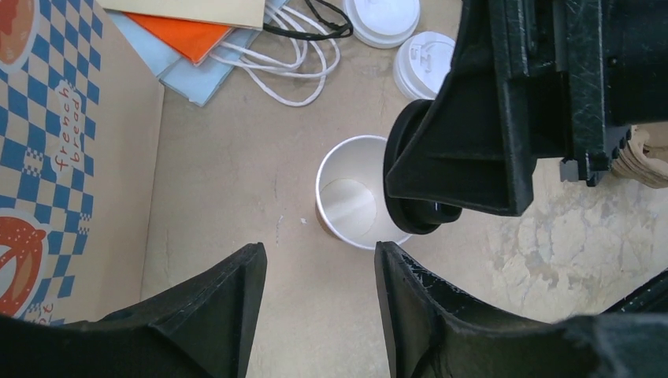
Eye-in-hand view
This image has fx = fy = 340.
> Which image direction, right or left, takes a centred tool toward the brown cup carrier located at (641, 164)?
right
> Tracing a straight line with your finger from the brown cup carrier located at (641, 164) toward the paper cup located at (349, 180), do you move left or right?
left
